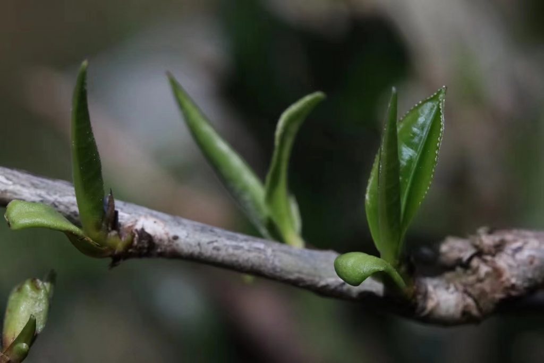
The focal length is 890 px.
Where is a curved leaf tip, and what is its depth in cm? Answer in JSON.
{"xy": [223, 160], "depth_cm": 13.6}
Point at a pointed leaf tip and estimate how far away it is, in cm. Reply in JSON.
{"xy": [410, 166], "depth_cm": 11.3}
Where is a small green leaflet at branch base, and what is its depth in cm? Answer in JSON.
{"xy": [86, 163], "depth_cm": 10.2}
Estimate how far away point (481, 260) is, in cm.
12.9
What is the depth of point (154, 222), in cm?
11.3
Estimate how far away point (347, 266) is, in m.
0.101
